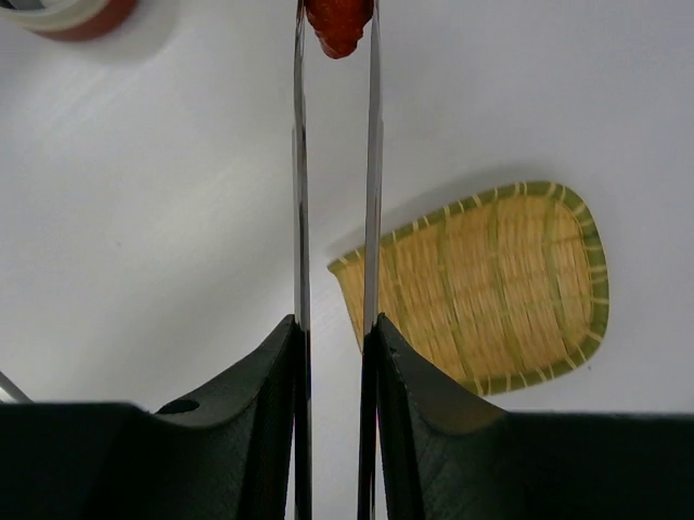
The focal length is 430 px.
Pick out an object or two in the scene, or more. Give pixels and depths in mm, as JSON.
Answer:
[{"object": "tray", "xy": [499, 287], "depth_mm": 362}]

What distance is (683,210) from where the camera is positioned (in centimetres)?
36.3

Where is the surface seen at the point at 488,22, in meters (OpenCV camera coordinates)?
(0.110, -0.188, 0.327)

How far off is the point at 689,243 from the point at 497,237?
178 millimetres

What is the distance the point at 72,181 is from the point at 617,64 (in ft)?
1.466

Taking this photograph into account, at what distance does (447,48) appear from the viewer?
0.329 meters

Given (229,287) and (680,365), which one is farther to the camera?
(680,365)

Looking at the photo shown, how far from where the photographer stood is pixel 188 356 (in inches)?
14.53

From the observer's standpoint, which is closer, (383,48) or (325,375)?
(383,48)

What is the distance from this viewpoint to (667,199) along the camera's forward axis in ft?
1.182

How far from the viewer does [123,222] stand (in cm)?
34.4

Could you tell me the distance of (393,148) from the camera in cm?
34.2

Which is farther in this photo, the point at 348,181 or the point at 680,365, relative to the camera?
the point at 680,365

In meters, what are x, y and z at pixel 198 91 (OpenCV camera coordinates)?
(-0.115, -0.134, 0.327)

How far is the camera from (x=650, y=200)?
14.16 inches

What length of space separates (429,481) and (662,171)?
0.409 metres

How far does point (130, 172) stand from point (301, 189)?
137 millimetres

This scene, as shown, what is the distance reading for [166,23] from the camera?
1.039 feet
